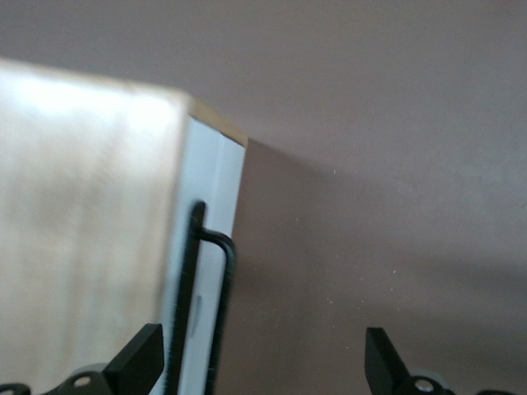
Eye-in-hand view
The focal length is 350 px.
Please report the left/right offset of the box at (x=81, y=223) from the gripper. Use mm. Close to 110 mm left.
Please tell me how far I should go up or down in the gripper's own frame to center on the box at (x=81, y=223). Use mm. The gripper should go 55 mm up.
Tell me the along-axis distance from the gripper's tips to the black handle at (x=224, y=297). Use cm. 8.5 cm ahead.
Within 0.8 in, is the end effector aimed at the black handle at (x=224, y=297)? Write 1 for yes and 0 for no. 0
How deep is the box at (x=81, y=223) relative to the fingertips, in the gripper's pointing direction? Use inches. Approximately 1.6 in.
